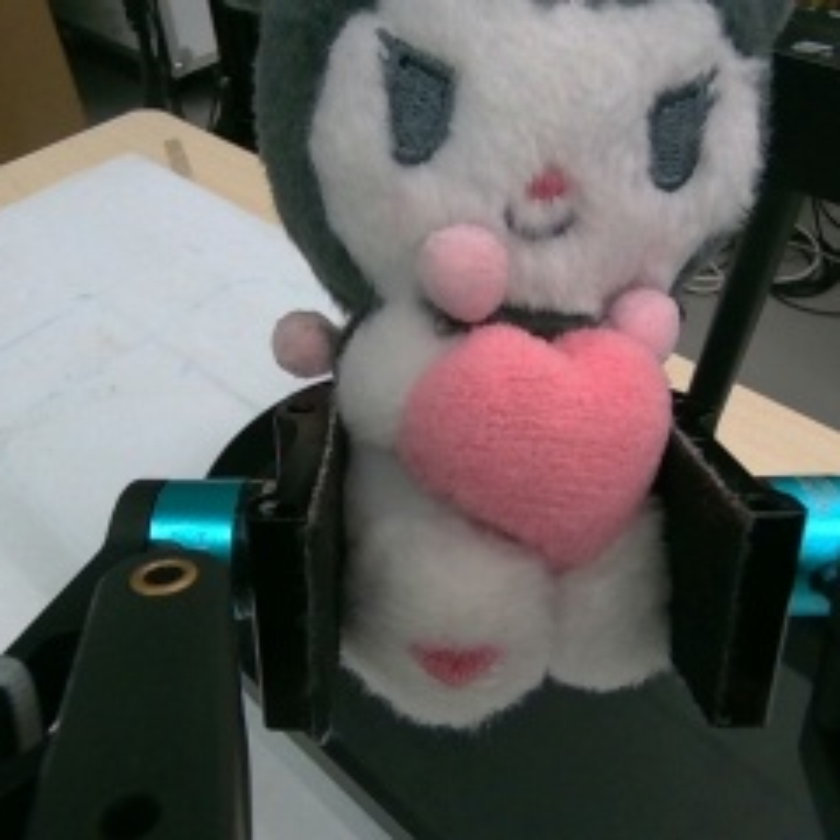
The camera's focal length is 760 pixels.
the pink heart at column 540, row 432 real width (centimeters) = 3
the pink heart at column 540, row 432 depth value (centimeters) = 8
